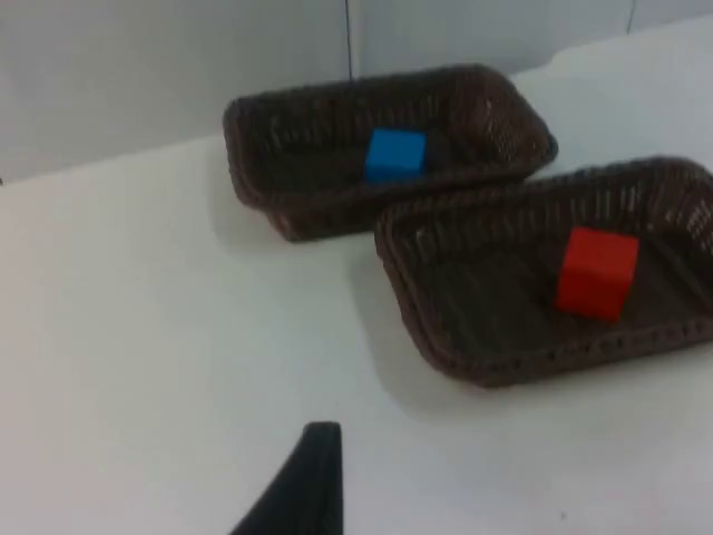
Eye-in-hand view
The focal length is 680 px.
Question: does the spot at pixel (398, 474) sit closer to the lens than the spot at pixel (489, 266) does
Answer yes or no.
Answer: yes

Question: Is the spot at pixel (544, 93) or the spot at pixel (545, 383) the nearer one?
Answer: the spot at pixel (545, 383)

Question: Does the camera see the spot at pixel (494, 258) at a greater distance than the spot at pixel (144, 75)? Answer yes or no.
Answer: no

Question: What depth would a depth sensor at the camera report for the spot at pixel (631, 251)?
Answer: about 515 millimeters

